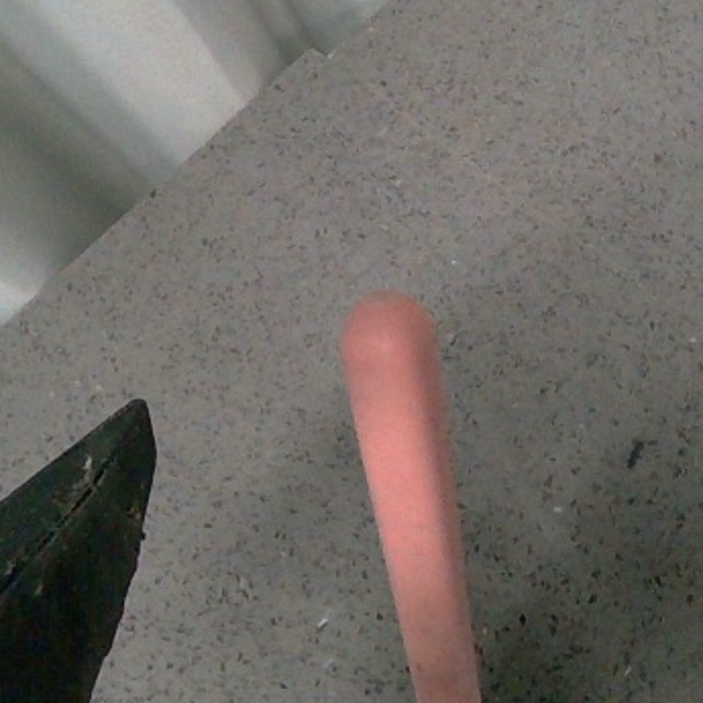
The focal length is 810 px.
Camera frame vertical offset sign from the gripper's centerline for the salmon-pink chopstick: up
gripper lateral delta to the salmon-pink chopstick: 9 millimeters left
